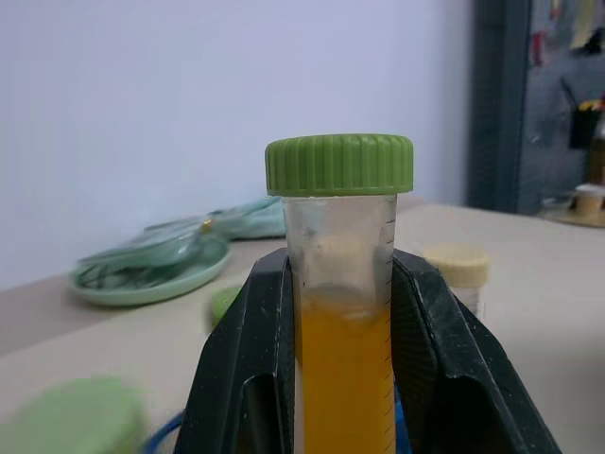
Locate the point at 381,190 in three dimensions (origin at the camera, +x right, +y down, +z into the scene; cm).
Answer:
(1.5, -0.7, 7.3)

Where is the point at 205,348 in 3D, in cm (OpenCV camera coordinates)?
(-1.7, 2.1, 6.4)

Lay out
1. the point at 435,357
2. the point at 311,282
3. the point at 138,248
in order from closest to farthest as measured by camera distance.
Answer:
the point at 435,357 → the point at 311,282 → the point at 138,248

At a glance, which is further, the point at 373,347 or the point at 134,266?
the point at 134,266

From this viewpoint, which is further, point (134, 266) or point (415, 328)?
point (134, 266)

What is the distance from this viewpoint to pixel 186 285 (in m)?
0.44

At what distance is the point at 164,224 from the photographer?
565 mm

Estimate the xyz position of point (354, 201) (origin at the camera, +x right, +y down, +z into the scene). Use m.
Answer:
(0.010, -0.005, 0.073)

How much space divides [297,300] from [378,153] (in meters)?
0.04

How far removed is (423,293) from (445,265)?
0.11m

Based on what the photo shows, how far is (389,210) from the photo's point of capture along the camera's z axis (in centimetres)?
7.9

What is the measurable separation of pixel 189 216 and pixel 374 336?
590 millimetres

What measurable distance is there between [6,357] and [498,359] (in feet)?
1.37

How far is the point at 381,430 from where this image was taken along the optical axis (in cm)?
9.0

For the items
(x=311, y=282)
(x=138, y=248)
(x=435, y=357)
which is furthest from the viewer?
(x=138, y=248)

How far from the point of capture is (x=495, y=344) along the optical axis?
0.06 metres

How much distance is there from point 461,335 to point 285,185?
43 mm

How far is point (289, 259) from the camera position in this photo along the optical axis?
88mm

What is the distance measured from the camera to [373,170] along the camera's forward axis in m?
0.07

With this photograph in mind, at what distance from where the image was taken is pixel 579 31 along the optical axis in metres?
1.06

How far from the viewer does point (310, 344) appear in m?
0.09

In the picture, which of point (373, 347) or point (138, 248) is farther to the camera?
point (138, 248)

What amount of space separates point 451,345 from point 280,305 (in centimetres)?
3.1
